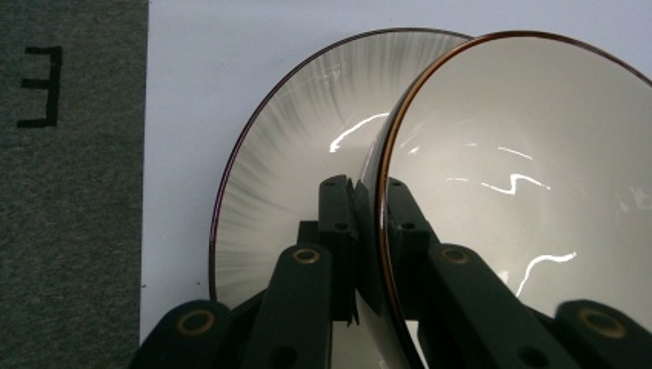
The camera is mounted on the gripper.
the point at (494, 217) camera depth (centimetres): 13.6
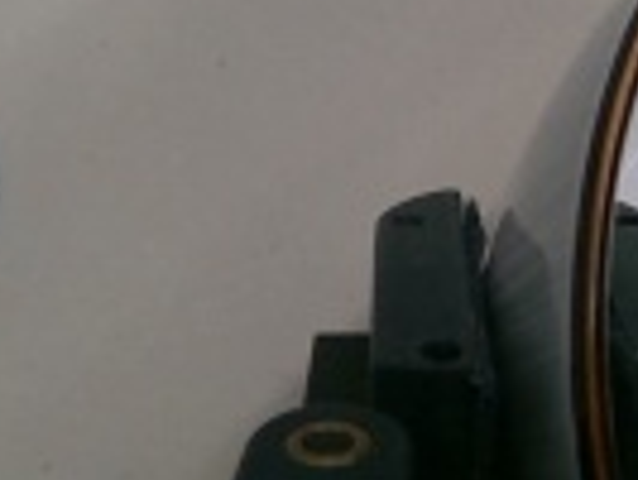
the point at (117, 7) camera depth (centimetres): 13.1
